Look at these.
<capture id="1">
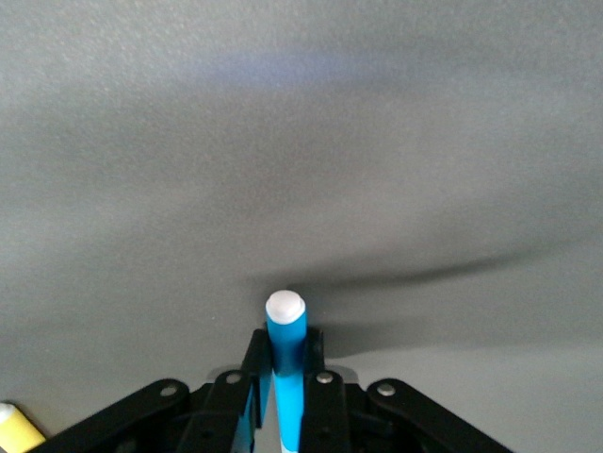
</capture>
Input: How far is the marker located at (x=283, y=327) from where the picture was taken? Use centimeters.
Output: It's 13.6 cm away.
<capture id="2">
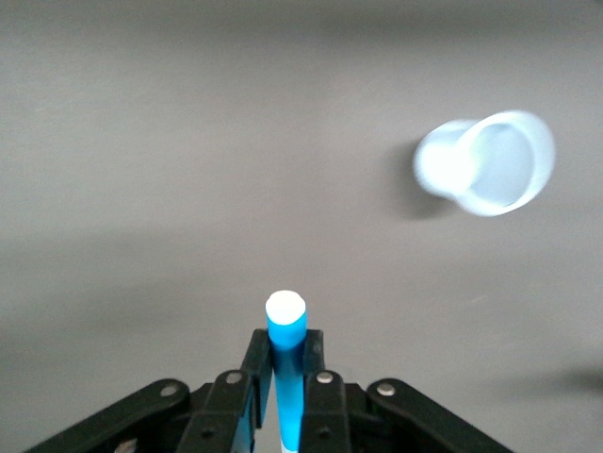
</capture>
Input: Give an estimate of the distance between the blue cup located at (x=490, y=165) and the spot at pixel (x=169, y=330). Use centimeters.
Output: 40.8 cm or so.
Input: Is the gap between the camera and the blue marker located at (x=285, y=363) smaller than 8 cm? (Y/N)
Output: N
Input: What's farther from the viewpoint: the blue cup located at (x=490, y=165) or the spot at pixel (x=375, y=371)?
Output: The spot at pixel (x=375, y=371).
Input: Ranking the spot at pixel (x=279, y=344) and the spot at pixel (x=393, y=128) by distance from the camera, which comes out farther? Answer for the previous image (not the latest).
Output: The spot at pixel (x=279, y=344), it's more distant.
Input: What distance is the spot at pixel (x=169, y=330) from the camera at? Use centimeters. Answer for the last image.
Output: Approximately 42.6 cm.
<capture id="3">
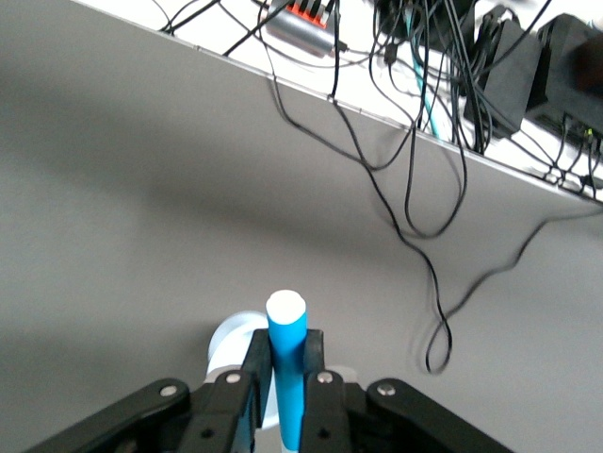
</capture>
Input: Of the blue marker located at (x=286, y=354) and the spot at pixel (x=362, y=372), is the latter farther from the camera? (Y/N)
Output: Y
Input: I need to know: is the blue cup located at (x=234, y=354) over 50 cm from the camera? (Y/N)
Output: N
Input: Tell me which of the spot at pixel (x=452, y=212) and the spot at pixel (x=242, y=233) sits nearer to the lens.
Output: Looks like the spot at pixel (x=242, y=233).
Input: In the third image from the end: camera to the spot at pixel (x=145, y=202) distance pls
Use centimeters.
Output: I'd say 12.3 cm.
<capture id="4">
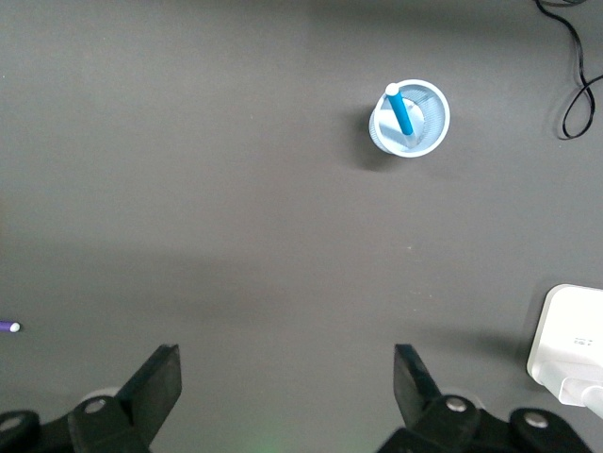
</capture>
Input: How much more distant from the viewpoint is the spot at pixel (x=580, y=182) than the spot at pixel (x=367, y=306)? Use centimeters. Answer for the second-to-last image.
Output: The gap is 15.4 cm.
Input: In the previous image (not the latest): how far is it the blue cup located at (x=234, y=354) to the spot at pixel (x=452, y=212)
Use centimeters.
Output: I'd say 37.4 cm.
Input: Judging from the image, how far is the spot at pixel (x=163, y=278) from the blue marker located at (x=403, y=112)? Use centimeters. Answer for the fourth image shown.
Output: I'd say 43.4 cm.
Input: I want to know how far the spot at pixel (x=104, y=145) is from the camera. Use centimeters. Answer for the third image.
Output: The spot at pixel (x=104, y=145) sits about 38.7 cm away.
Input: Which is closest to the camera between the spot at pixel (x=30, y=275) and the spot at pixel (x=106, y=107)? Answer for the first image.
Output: The spot at pixel (x=106, y=107) sits closer.
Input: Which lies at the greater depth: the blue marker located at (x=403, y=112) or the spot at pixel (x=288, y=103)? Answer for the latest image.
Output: I think the spot at pixel (x=288, y=103).
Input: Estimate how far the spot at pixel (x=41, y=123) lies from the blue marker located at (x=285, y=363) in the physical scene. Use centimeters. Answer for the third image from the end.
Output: About 37.0 cm.
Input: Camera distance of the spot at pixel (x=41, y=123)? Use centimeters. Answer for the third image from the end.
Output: Depth: 36.4 cm.
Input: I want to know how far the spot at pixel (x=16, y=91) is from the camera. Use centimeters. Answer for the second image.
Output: It's about 35.5 cm away.
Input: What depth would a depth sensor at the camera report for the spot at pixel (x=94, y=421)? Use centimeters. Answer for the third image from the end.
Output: Depth: 9.6 cm.
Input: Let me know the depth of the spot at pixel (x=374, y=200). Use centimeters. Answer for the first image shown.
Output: That's 11.6 cm.
